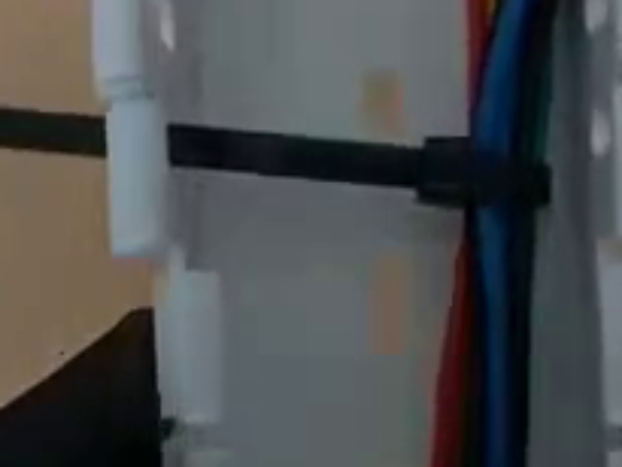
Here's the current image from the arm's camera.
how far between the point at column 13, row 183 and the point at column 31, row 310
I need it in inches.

Approximately 0.9 in.

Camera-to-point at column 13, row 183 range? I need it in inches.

Approximately 6.6 in.

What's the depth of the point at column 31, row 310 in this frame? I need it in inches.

Approximately 6.7 in.

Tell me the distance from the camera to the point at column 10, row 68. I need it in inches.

Approximately 6.5 in.

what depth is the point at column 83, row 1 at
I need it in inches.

Approximately 6.5 in.

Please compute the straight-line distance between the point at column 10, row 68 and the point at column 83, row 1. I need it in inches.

Approximately 0.7 in.

